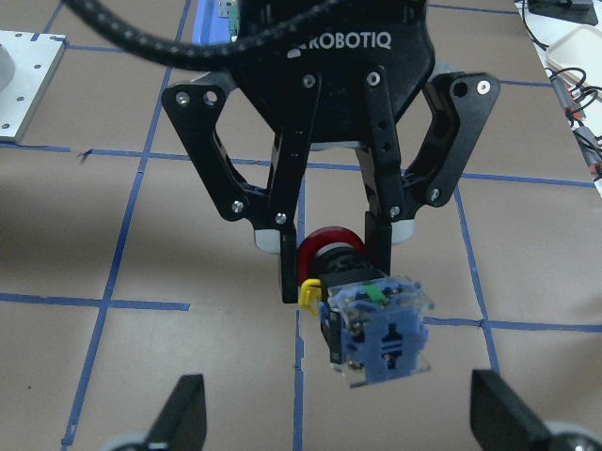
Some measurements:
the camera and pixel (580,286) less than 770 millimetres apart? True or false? true
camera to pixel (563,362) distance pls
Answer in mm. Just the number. 535
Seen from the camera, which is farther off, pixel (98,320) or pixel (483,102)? pixel (98,320)
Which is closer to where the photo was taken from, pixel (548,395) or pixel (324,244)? pixel (324,244)
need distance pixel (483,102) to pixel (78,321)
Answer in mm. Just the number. 503
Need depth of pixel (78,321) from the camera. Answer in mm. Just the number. 515
